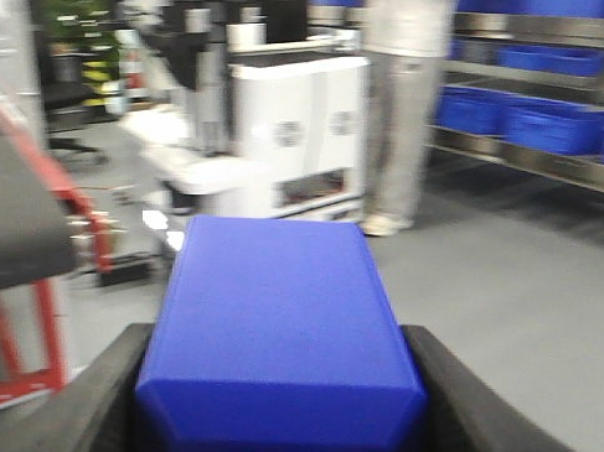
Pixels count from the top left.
1. Is it pixel (55,351) or pixel (293,401) that's closer to the camera?
[a] pixel (293,401)
[b] pixel (55,351)
[a]
2. Depth reading at pixel (402,441)?
[a] 0.1 feet
[b] 0.3 feet
[c] 0.2 feet
[b]
3. what depth is pixel (373,17) at
[a] 5.0 feet
[b] 3.0 feet
[c] 8.2 feet
[c]
4. When you look at this photo, can you tell me which of the two, pixel (20,146) or pixel (519,26), is positioned farther away from the camera that took it?
[a] pixel (20,146)
[b] pixel (519,26)
[b]
